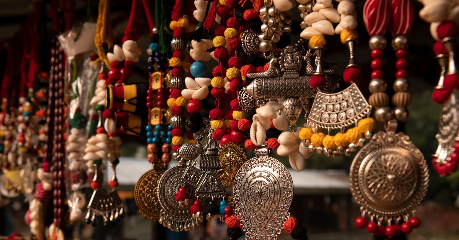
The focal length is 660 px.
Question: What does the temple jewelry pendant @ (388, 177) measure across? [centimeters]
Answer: The temple jewelry pendant @ (388, 177): about 5.4 centimeters.

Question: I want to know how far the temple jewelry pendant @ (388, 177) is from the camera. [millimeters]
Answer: The temple jewelry pendant @ (388, 177) sits about 445 millimeters away.

